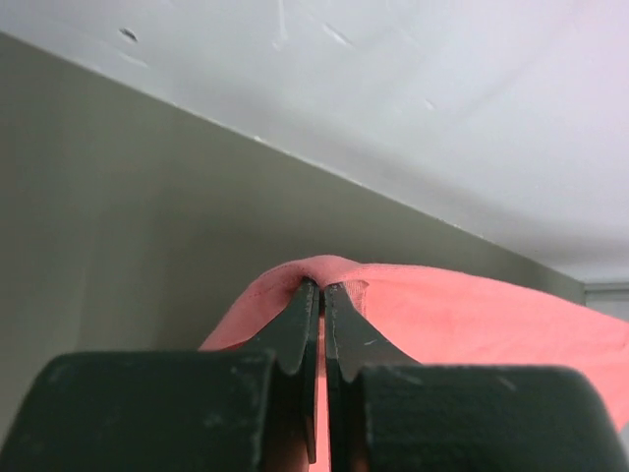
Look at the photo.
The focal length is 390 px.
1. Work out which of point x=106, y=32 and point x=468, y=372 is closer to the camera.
point x=468, y=372
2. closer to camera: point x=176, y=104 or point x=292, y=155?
point x=176, y=104
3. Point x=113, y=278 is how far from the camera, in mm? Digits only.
175
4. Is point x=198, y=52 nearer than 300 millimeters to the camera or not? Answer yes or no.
Yes.
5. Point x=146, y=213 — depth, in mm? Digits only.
189
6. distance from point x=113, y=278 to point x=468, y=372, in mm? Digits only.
178
